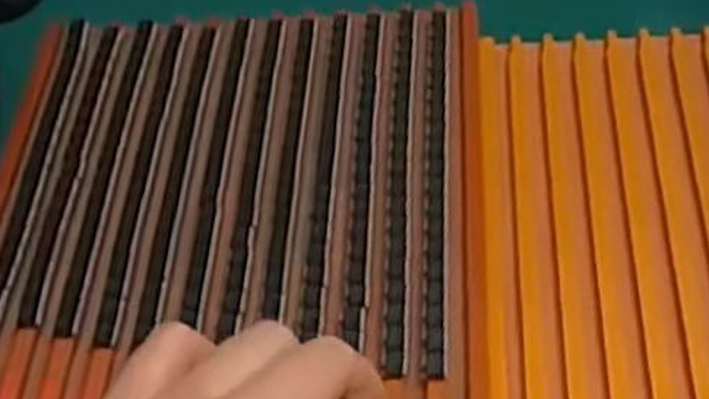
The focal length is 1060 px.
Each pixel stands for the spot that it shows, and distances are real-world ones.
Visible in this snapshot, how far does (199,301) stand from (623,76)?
19.8cm

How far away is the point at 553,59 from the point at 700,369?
16.6cm

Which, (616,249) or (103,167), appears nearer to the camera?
(616,249)

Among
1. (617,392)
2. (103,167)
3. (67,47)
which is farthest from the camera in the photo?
(67,47)

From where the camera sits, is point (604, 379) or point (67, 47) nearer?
point (604, 379)

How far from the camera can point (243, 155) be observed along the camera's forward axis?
0.415 metres

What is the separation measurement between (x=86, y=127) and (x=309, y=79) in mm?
87

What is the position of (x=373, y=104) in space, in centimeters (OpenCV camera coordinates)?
(0.8, -3.7, 42.6)

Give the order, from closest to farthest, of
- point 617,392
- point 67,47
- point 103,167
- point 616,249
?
point 617,392 → point 616,249 → point 103,167 → point 67,47

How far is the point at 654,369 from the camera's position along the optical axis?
339mm

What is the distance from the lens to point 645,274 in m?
0.365

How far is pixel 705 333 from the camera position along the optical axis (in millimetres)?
345

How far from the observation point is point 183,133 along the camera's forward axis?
42.8 centimetres

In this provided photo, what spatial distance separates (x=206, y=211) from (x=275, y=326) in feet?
0.378

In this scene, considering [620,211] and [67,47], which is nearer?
[620,211]

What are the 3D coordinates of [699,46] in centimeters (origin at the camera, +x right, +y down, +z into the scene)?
(14.7, -6.6, 44.5)

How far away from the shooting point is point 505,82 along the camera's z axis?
441 mm

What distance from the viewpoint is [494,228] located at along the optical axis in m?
0.384

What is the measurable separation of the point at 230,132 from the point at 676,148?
17.4cm

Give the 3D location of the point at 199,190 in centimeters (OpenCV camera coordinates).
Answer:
(-5.6, -0.3, 40.4)

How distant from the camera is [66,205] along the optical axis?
1.318 ft

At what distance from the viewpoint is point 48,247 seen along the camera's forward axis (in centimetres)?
38.9

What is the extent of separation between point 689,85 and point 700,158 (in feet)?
0.141
